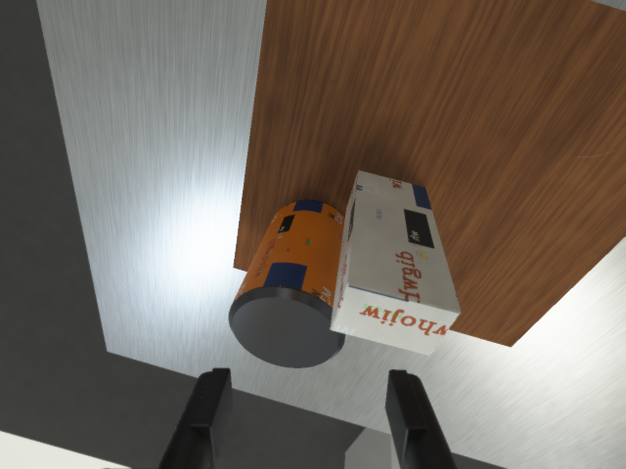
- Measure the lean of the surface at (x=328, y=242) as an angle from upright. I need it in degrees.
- around 0 deg
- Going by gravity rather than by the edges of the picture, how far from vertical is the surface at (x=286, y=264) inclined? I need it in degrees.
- around 0 deg
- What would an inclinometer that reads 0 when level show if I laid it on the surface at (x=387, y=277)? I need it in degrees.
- around 90 deg
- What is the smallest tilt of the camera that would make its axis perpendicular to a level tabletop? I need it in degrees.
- around 36 deg
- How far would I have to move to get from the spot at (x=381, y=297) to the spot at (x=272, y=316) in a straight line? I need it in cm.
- around 7 cm
